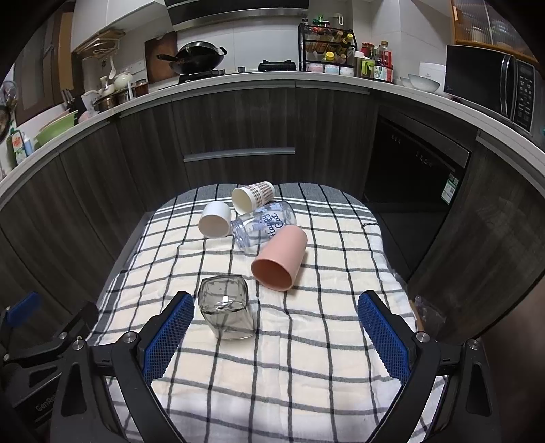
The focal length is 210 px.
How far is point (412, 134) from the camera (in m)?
0.575
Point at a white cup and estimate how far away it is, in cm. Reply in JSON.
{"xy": [214, 223], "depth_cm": 41.8}
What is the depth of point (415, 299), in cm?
59.3
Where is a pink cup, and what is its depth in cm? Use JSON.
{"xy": [271, 270], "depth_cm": 36.6}
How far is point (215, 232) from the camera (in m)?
0.432
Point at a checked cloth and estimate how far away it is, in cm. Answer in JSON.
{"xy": [311, 377], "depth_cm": 23.5}
